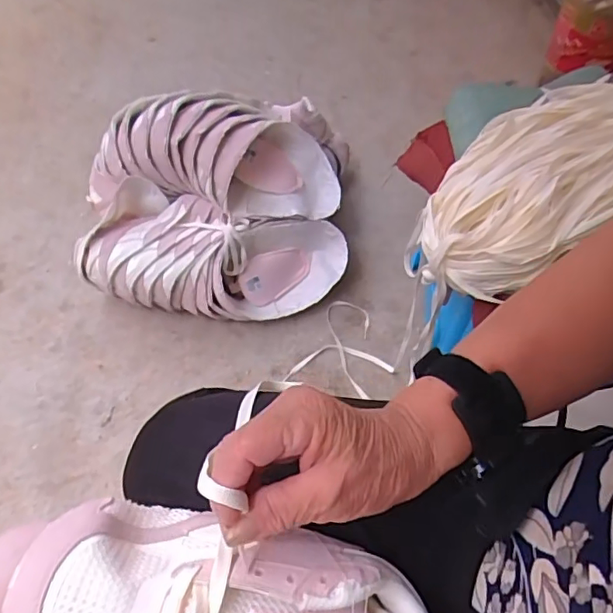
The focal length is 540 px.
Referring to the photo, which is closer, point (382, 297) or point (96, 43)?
point (382, 297)

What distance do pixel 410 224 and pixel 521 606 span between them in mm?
858

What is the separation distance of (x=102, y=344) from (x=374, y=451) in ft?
2.409

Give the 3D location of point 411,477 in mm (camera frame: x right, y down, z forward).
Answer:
(53, 87, 275)

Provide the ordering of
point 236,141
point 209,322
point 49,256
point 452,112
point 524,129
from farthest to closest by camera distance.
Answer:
point 49,256 → point 209,322 → point 236,141 → point 452,112 → point 524,129

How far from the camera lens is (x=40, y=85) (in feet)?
4.327

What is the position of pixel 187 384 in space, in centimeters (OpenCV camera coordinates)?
(-19.2, 12.5, 87.0)

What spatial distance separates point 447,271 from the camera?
59.9 cm

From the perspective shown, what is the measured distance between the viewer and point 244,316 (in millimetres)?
864

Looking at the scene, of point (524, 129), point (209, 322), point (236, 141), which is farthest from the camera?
point (209, 322)

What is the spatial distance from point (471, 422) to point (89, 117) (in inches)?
49.45

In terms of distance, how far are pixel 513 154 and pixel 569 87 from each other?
0.148 meters

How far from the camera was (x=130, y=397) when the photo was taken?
84.5cm

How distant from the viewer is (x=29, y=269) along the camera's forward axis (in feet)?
3.271

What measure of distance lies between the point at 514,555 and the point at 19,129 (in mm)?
1335

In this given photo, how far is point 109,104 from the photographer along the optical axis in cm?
129.6

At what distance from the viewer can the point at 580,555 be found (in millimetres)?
261

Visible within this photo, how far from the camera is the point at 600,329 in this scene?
0.962 ft

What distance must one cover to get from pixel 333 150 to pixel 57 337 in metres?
0.602

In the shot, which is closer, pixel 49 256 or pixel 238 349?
pixel 238 349

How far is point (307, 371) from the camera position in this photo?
0.875m

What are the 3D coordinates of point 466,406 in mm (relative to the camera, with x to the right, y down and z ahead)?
(85, 53, 285)

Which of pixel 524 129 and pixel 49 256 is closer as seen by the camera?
pixel 524 129
